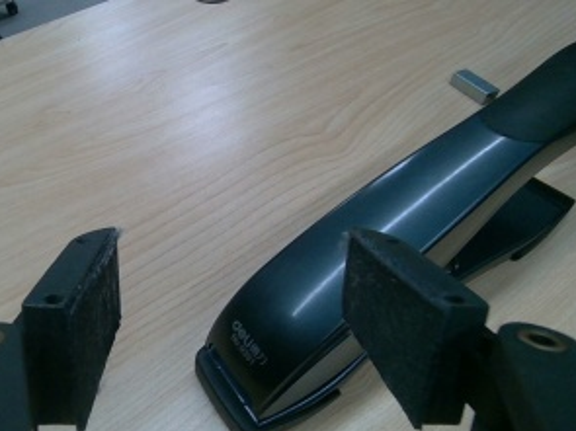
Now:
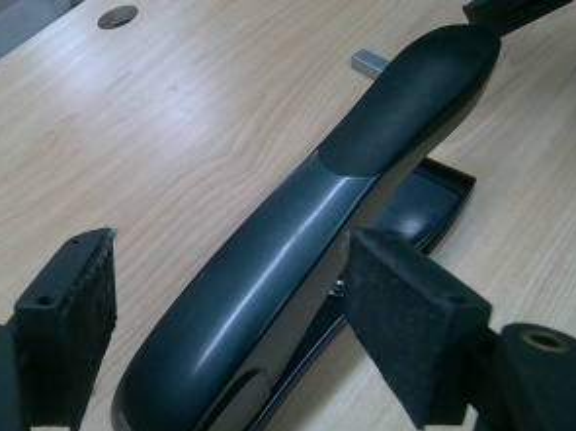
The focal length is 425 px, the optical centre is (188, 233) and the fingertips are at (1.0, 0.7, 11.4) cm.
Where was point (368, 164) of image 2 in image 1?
[534, 132]
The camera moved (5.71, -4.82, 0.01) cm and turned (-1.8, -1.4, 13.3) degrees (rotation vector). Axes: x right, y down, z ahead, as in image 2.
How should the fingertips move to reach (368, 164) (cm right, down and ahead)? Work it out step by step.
Match in image 1: (534, 132)
Lens distortion: small
Corrected for the turn = (534, 132) rotated by (1.8, 1.4, -13.3) degrees = (520, 35)
Parallax in x = 520 - 368 = 152 px
Pixels from centre = 520 - 188 = 332 px
Depth = (focal length · move right - pixels from centre · move ahead) / parallax = (425 · 5.71 - 332 · 0.01) / 152 = (2426.75 - 3.32) / 152 = 2423.43 / 152 = 15.9 cm
Right of the camera = (x - centre x) · depth / focal length = (368 - 188) · 15.9 / 425 = 6.7 cm
Down from the camera = (y - centre y) · depth / focal length = (164 - 233) · 15.9 / 425 = -2.6 cm
Offset = (right, down, depth) - fingertips = (6.7, -2.6, 15.9) - (1.0, 0.7, 11.4) = (5.7, -3.3, 4.5) cm
Between the fingers? no
